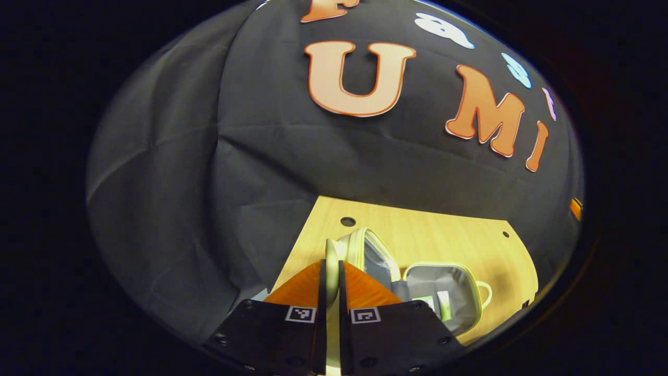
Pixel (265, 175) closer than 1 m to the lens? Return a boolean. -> True
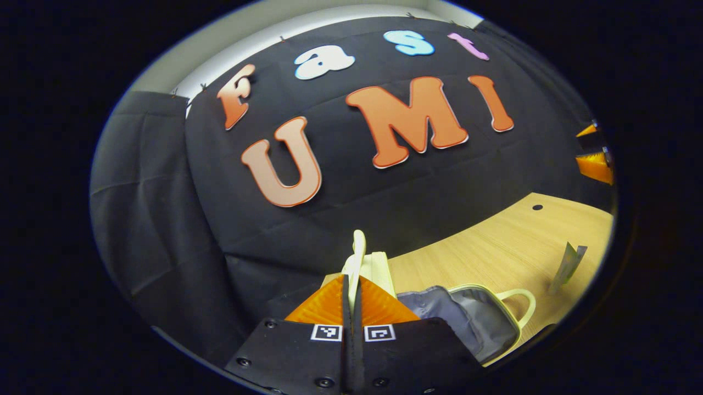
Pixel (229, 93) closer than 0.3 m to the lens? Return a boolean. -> False
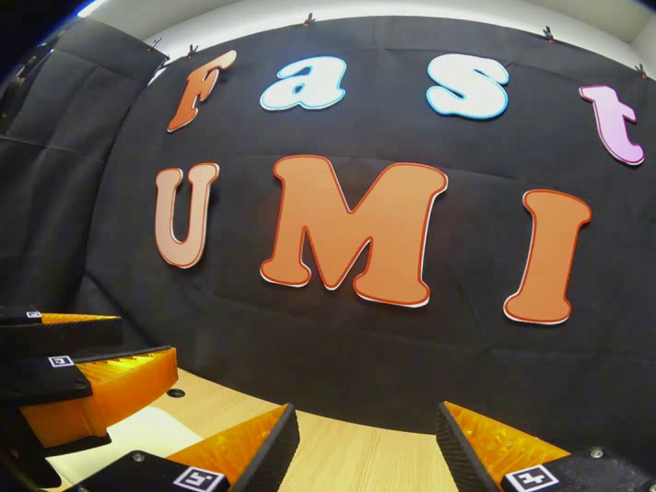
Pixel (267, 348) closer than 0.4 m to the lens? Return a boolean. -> False
